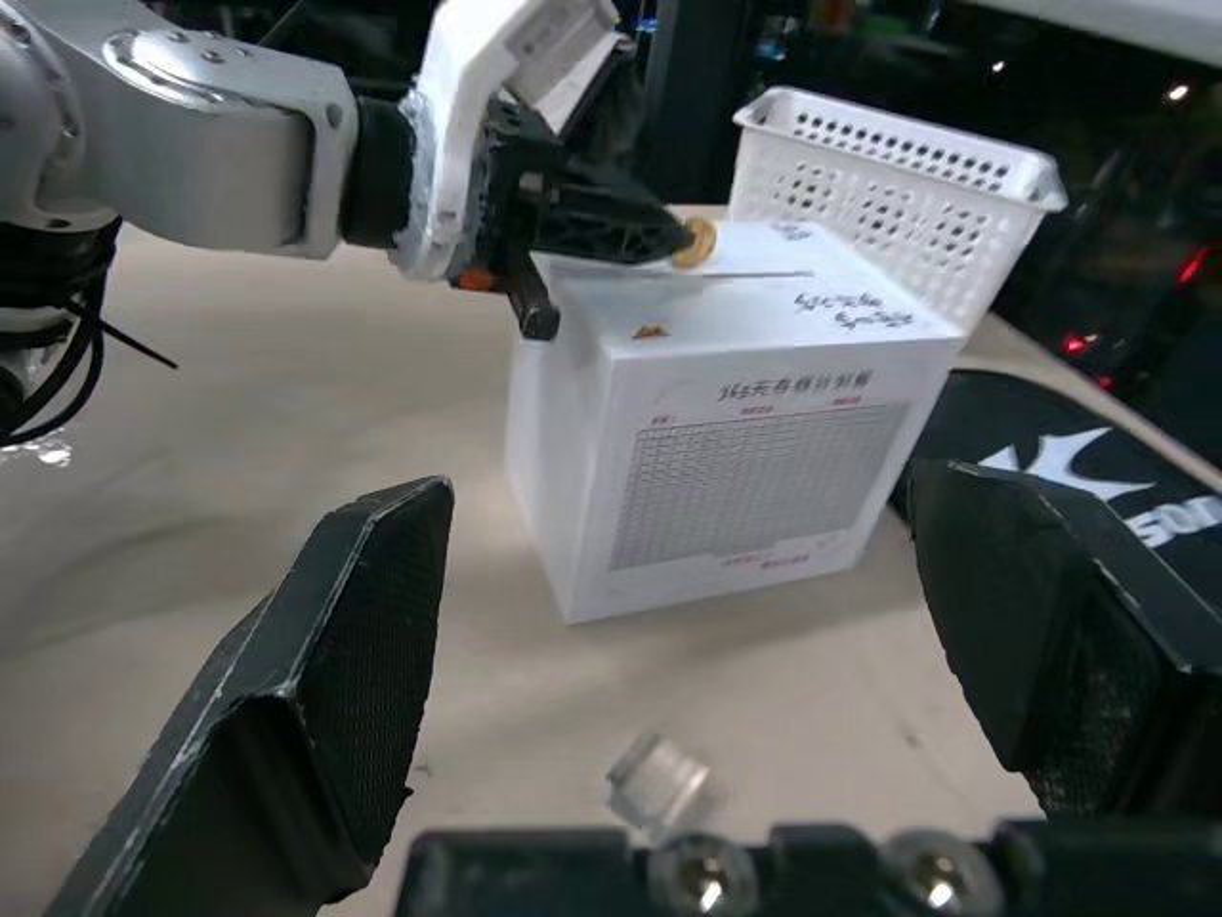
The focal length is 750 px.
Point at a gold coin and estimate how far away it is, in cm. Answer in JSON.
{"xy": [694, 256], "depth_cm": 31.2}
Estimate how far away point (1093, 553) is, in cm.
6.8
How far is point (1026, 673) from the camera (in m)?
0.073
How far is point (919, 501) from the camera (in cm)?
10.1
